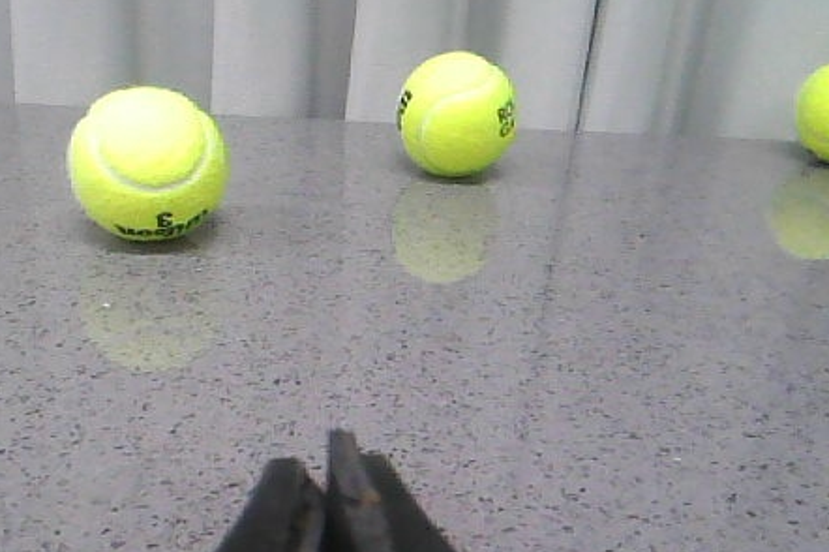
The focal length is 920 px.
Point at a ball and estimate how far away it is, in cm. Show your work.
Position in the image: (147, 160)
Edge pixels: (68, 164), (227, 164)
Size in the image = 227 − 68 = 159 px
Real size ≈ 6.7 cm
Depth = focal length × real size / size in the image = 920 × 6.7 / 159 = 38.8 cm
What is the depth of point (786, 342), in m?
0.347
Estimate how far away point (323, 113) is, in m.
0.655
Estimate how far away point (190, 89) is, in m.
0.650
